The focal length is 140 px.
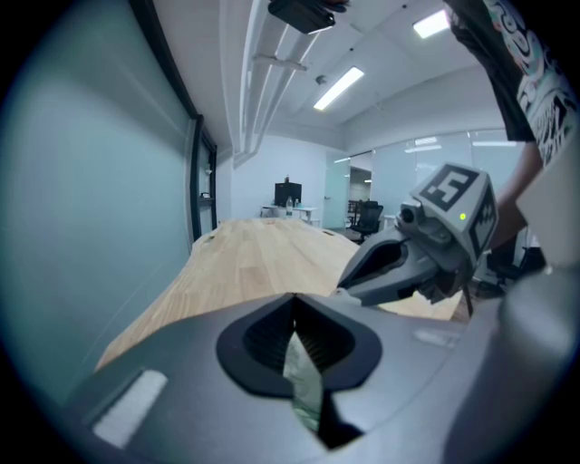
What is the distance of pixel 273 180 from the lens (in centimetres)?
332.0

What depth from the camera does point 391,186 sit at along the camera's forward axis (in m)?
2.713

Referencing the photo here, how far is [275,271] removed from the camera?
1.236 ft

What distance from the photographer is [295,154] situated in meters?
3.393

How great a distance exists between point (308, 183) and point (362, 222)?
176.9cm

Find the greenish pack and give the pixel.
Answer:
(305,381)

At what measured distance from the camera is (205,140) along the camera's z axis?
1361 mm

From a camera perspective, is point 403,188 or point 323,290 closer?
point 323,290

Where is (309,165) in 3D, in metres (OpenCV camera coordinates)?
(0.469, -1.740, 3.580)

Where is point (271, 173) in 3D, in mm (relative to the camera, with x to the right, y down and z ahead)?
(-529, -1368, 3269)

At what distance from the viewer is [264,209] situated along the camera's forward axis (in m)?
3.082

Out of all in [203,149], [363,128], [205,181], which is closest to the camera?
[203,149]

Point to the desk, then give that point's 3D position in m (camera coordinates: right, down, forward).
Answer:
[254, 262], at (-0.124, 0.111, 0.425)

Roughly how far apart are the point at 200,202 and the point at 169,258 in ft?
3.058

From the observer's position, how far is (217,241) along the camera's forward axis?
599 mm

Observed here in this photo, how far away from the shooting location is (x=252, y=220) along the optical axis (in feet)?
4.033

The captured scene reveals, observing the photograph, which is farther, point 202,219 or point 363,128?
point 363,128

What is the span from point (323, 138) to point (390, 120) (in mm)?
1891

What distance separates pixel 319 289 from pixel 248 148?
3.174 m
